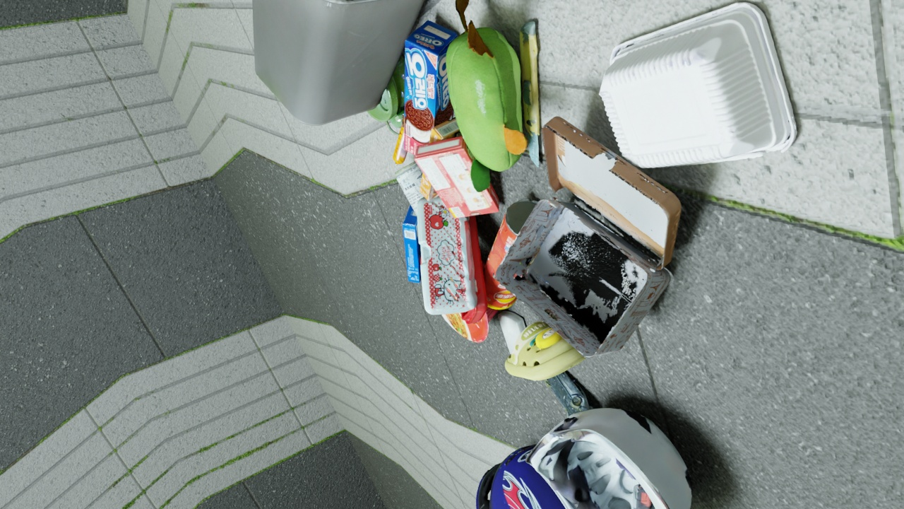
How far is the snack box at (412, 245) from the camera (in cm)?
121.0
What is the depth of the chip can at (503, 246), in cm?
97.9
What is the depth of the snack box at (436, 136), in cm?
97.2
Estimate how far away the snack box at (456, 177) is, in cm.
94.2
